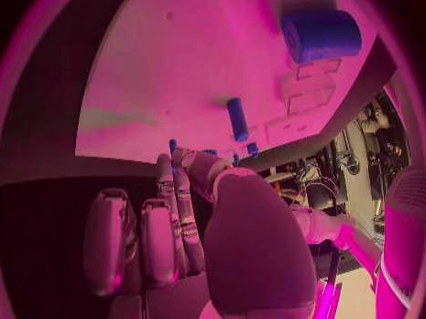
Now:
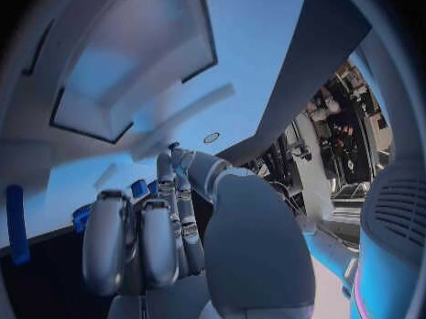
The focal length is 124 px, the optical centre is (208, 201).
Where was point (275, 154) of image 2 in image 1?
[327, 158]
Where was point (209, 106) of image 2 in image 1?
[309, 112]
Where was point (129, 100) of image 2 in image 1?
[302, 104]
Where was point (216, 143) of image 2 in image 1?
[299, 133]
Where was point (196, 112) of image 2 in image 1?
[305, 113]
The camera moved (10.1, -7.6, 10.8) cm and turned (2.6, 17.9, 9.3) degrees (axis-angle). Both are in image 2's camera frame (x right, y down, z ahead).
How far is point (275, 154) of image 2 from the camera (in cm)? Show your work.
Match in image 1: (327, 158)
Lens distortion: too large to triangulate
Depth ~ 50.9 cm
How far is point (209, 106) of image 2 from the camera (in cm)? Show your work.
Match in image 1: (309, 112)
Lens distortion: too large to triangulate
Depth ~ 9.6 cm
